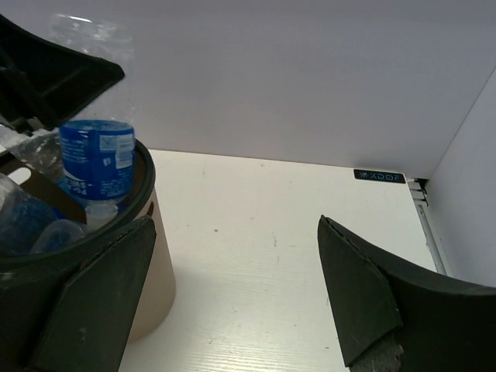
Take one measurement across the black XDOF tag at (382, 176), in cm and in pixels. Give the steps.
Real size ≈ 11.2 cm
Opposite edges: (354, 174), (405, 178)
Size in pixels = √((405 - 354)² + (178 - 174)²) = 51 px
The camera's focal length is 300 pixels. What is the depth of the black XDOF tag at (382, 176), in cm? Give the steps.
Depth = focal length · real size / size in pixels = 300 · 11.2 / 51 = 65.9 cm
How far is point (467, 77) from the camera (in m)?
0.529
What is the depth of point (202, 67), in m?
0.579
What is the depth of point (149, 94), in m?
0.634
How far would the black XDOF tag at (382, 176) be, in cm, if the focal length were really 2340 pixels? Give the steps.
Depth = focal length · real size / size in pixels = 2340 · 11.2 / 51 = 513.9 cm
